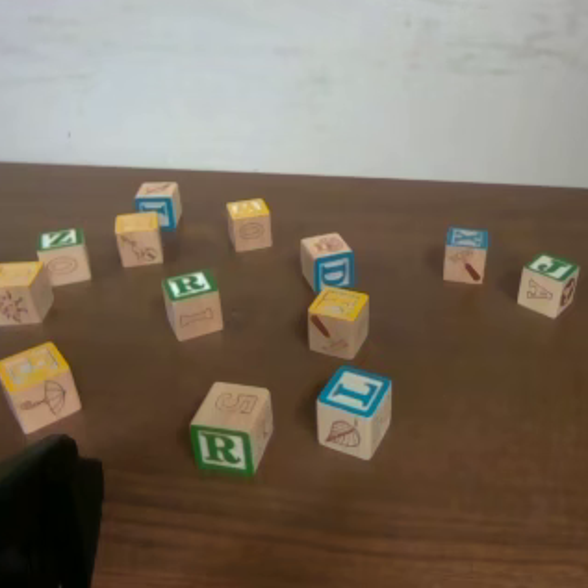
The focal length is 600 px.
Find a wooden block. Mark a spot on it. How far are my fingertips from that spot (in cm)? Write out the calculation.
Where the fingertips would meet: at (377, 473), depth ≈ 9.5 cm
Wooden block: at (232, 420), depth ≈ 28.8 cm
Forward = object depth − fingertip depth = 28.8 − 9.5 = 19.3 cm
Right of the fingertips ≈ -7.0 cm
Down from the fingertips ≈ 4.6 cm
Distance = √(forward² + right² + down²) = √(19.3² + (-7.0)² + 4.6²) = 21.0 cm
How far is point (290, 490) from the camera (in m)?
0.29
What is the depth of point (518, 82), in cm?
57.3
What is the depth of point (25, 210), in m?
0.55
